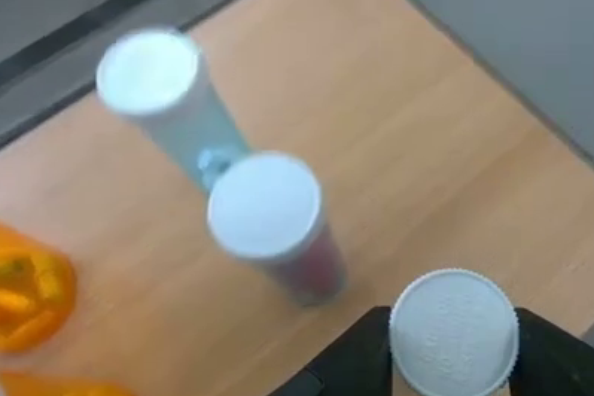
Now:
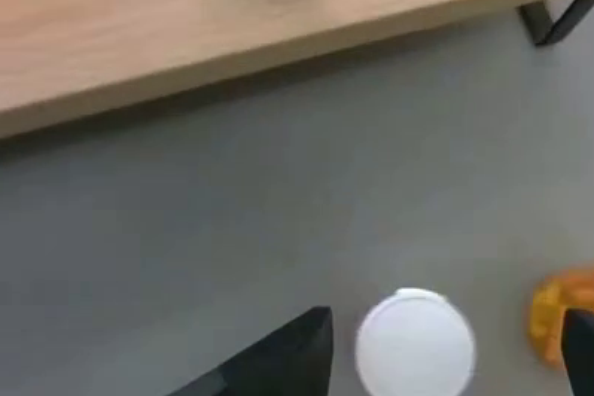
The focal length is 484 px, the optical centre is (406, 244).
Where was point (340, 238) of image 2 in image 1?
out of view
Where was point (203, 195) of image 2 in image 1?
out of view
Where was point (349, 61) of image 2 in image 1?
hidden
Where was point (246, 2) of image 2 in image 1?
out of view
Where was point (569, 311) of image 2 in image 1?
on the gripper
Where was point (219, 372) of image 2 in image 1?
on the gripper
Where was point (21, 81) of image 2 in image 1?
out of view
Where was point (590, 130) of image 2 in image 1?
out of view
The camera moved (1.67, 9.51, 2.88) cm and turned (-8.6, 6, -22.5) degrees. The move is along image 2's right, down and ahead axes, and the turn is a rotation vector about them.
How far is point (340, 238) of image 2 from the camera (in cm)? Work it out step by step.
In image 1: out of view, so can't triangulate
Depth by eye ≈ 17.3 cm
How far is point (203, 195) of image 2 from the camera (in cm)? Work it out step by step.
In image 1: out of view, so can't triangulate
Depth by eye ≈ 16.6 cm
